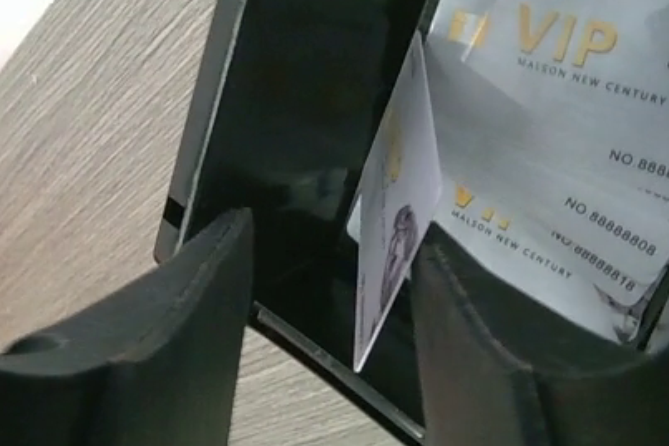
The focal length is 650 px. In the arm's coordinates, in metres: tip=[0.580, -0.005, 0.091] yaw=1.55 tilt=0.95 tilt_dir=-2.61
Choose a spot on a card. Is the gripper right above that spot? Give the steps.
Card: at (402, 171)
Spot straight below the gripper: (383, 215)
Gap right in the image: about 0.006 m
Gap up in the image: about 0.012 m
Image right, in the arm's axes = (cos(yaw), sin(yaw)) = (cos(1.55), sin(1.55)) = (0.021, 1.000)
Image up, in the arm's axes = (-sin(yaw), cos(yaw)) = (-1.000, 0.021)
Move = gap right * image right + gap up * image up = 0.006 * (0.021, 1.000) + 0.012 * (-1.000, 0.021) = (-0.012, 0.006) m
New position = tip + move = (0.580, -0.005) + (-0.012, 0.006) = (0.568, 0.001) m
Distance to move = sqrt((-0.012)^2 + 0.006^2) = 0.013 m
Lined up (within 0.02 m)? 0.013 < 0.02, so yes
